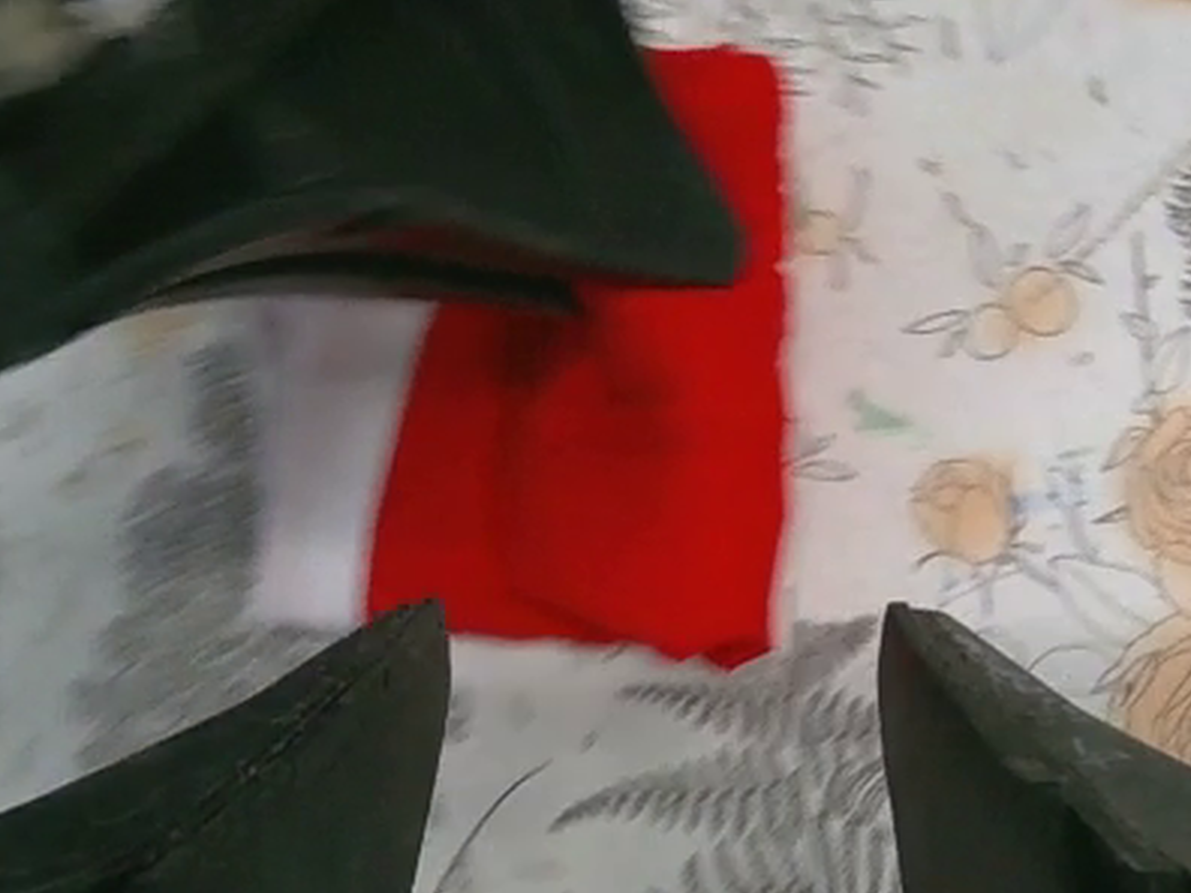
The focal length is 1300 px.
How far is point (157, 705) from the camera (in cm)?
26.8
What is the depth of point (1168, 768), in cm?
9.7
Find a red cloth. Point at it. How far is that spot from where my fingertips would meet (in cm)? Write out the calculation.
Where the fingertips would meet: at (649, 643), depth ≈ 14.9 cm
Red cloth: at (584, 473), depth ≈ 24.0 cm
Forward = object depth − fingertip depth = 24.0 − 14.9 = 9.1 cm
Right of the fingertips ≈ -1.3 cm
Down from the fingertips ≈ -2.0 cm
Straight-line distance = √(forward² + right² + down²) = √(9.1² + (-1.3)² + (-2.0)²) = 9.4 cm
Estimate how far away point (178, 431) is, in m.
0.27
